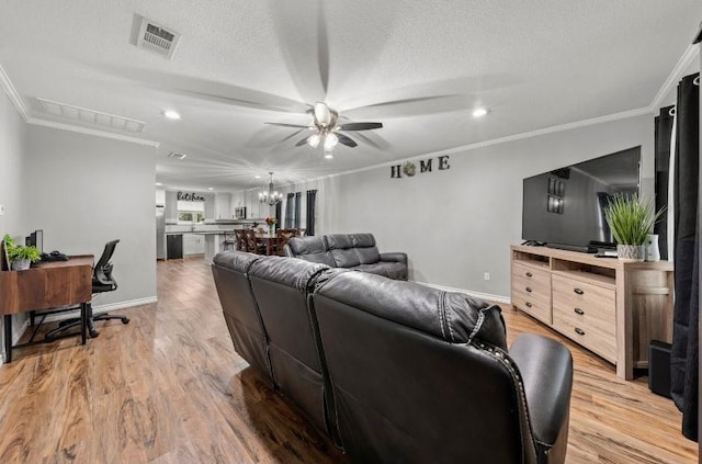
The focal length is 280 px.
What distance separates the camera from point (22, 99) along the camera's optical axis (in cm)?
277

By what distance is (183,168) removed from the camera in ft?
20.3

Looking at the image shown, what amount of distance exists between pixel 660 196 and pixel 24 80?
5.78 m

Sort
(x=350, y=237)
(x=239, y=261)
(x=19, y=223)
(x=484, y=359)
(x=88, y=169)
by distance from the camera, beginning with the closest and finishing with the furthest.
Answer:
(x=484, y=359)
(x=239, y=261)
(x=19, y=223)
(x=88, y=169)
(x=350, y=237)

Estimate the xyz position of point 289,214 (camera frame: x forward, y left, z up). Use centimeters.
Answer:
(857, 190, 54)

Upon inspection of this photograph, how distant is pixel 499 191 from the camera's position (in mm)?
4199

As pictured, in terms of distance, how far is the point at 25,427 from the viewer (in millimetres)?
1617

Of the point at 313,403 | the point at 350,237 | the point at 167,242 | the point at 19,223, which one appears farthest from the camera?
the point at 167,242

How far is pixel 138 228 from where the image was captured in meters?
4.05

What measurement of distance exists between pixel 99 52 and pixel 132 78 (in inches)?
14.2

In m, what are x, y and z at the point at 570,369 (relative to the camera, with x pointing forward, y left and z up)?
(1.19, -0.94, -0.58)

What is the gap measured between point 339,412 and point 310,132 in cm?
346

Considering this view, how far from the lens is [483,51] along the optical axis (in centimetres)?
202

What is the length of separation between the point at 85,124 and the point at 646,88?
611 cm

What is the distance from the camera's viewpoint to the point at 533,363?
1190 millimetres

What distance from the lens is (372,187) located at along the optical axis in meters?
6.04

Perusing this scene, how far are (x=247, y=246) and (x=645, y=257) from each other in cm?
688

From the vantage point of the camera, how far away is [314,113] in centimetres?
267

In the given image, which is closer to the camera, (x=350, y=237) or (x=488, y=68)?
(x=488, y=68)

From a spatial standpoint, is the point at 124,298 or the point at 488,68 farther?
the point at 124,298

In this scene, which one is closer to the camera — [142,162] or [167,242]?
[142,162]

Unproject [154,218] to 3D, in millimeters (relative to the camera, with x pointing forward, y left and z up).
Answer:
(4160, 2928, 196)

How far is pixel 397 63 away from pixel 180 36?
152cm
